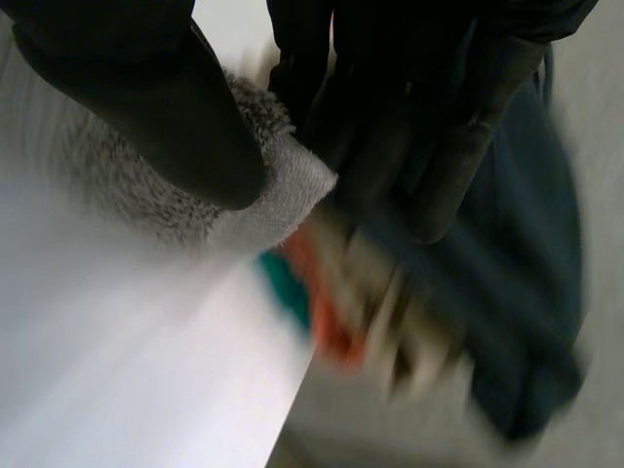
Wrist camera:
which is deeper the point at (574, 113) or the point at (104, 229)
Tell me briefly.
Answer: I'd go with the point at (574, 113).
How far is the point at (192, 262) located from the point at (104, 229)? Roughly is fine. Tell me briefly.
Answer: Just about 58 mm.
Which of the point at (618, 345) and the point at (192, 262) is at the front, depth-wise? Tell me briefly.
Answer: Pretty sure it's the point at (192, 262).
Which is closer to where the photo was taken from, the point at (184, 328) or the point at (69, 411)? Tell me briefly.
Answer: The point at (69, 411) is closer.
Estimate the true distance between the point at (574, 113) and the point at (48, 436). Roughly is fine. Tell me briefly.
Answer: Roughly 691 mm in a straight line.
